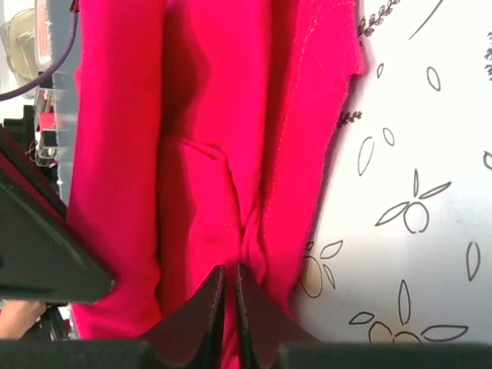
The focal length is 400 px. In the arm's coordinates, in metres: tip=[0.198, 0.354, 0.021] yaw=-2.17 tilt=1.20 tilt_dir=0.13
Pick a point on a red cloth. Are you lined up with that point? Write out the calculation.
Red cloth: pixel (259, 61)
Where the gripper would land if lowered straight down: (230, 273)
Gap right in the image: about 0.028 m
Gap up in the image: about 0.069 m
Image right, in the arm's axes = (cos(yaw), sin(yaw)) = (cos(-2.17), sin(-2.17)) = (-0.564, -0.826)
Image up, in the arm's axes = (-sin(yaw), cos(yaw)) = (0.826, -0.564)
Move = gap right * image right + gap up * image up = 0.028 * (-0.564, -0.826) + 0.069 * (0.826, -0.564) = (0.041, -0.062) m
Target = tip + move = (0.198, 0.354) + (0.041, -0.062) = (0.239, 0.292) m
Length of the move = sqrt(0.041^2 + (-0.062)^2) = 0.074 m
Lined up (within 0.02 m)? 0.074 >= 0.02, so no
